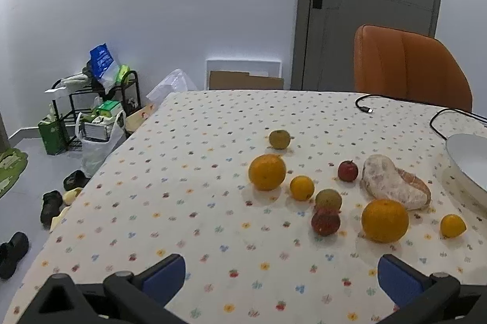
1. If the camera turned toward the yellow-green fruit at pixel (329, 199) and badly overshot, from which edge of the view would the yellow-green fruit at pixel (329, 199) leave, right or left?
left
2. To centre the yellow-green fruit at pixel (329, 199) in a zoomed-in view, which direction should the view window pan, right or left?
right
